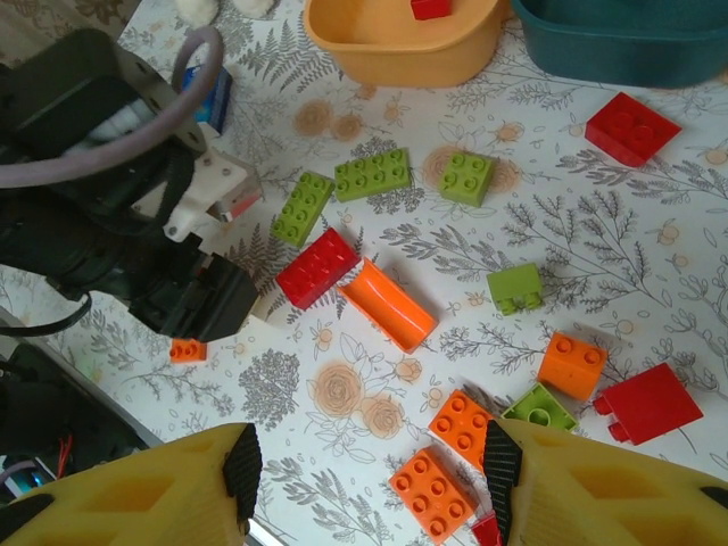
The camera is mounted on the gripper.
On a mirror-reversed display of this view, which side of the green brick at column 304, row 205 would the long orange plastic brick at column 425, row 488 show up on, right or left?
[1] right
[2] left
[2]
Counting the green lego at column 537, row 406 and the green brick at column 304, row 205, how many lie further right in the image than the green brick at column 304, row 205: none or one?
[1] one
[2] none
[1]
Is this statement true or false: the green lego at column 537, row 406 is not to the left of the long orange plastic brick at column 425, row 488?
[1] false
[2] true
[2]
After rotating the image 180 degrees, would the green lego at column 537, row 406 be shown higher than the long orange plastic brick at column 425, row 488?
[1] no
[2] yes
[1]
